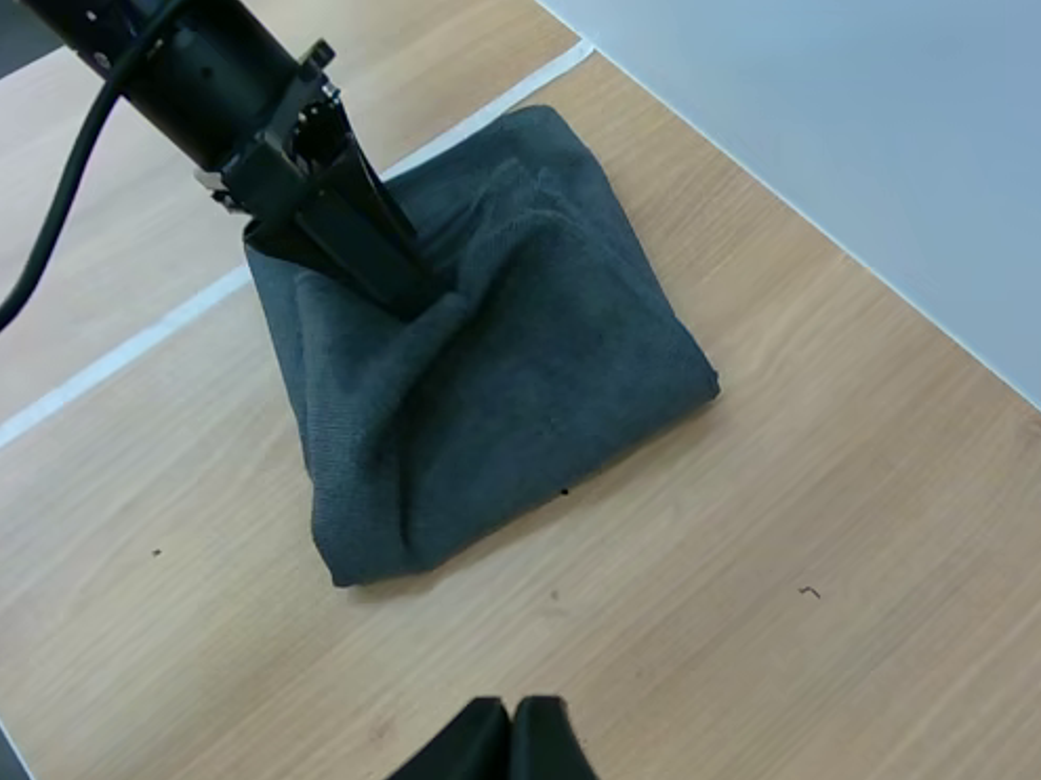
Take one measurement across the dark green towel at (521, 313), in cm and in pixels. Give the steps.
Real size ≈ 18.9 cm
Edge pixels: (299, 427), (642, 253)
Apparent size = √((642 − 299)² + (427 − 253)²) = 385 px
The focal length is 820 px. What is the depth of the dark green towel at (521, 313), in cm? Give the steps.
Depth = focal length × real size ÷ apparent size = 820 × 18.9 ÷ 385 = 40.3 cm
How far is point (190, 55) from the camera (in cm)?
28.9
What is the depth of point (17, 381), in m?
0.404
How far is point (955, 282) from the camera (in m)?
0.417
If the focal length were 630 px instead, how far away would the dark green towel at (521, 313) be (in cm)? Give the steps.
Depth = focal length × real size ÷ apparent size = 630 × 18.9 ÷ 385 = 30.9 cm
